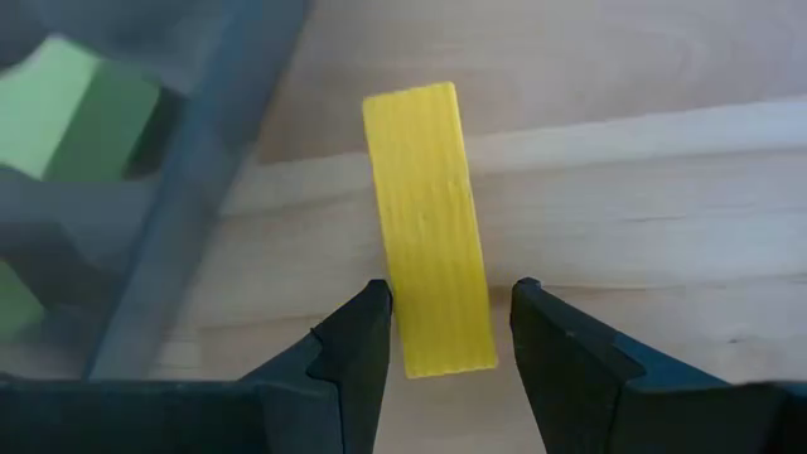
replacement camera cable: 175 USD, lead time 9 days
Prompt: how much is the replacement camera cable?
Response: The replacement camera cable costs 175 USD.

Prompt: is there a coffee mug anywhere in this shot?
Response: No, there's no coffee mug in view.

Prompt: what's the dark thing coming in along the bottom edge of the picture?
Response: It's a black two-fingered gripper.

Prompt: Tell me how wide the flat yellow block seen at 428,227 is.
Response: 2.4 centimetres

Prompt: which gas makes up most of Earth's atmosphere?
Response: Nitrogen makes up most of Earth's atmosphere.

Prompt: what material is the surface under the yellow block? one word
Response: Wood

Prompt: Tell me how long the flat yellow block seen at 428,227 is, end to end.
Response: That's around 7.2 centimetres.

